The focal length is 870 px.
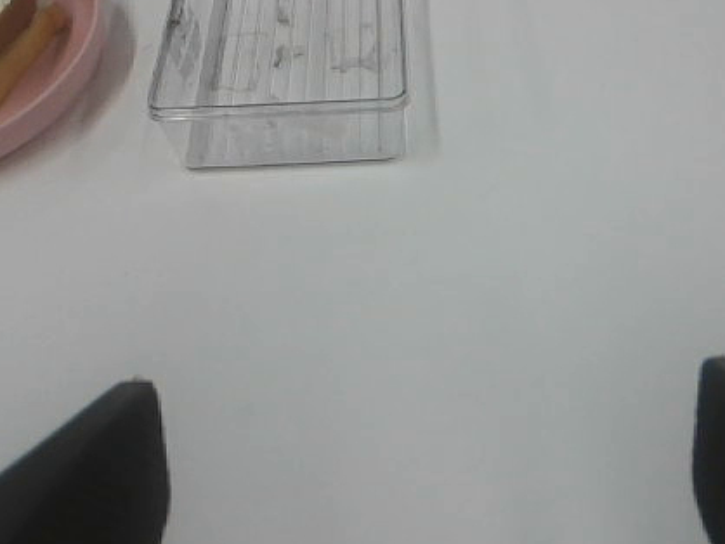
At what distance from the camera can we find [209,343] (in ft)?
1.37

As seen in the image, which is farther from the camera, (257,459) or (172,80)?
(172,80)

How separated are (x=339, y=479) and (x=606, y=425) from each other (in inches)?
4.59

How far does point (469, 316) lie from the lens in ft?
1.36

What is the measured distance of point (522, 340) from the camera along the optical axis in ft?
1.32

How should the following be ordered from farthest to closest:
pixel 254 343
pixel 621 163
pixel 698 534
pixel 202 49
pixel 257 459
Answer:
pixel 202 49
pixel 621 163
pixel 254 343
pixel 257 459
pixel 698 534

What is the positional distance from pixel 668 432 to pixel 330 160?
0.730 feet

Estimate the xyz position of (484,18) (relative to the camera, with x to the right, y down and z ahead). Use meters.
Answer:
(0.078, -0.162, 0.540)

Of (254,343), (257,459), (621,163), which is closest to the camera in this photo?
(257,459)

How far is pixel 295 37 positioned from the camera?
541 mm

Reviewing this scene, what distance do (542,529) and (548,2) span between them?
0.34m

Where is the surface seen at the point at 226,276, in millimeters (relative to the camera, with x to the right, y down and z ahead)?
(-68, 2, 439)

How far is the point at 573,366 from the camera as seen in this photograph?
39.4cm

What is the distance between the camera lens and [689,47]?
1.677 ft

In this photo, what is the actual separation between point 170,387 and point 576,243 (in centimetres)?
20.7

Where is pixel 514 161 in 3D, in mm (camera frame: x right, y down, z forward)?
(83, -60, 468)

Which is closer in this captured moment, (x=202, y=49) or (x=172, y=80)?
(x=172, y=80)

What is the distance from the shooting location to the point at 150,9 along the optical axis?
567 mm

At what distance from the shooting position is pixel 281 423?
0.39 meters

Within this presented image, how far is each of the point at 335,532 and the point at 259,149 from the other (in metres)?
0.21

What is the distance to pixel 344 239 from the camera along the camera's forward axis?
44.6 centimetres

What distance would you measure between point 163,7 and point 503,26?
0.22 meters

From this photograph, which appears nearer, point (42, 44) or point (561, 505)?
point (561, 505)
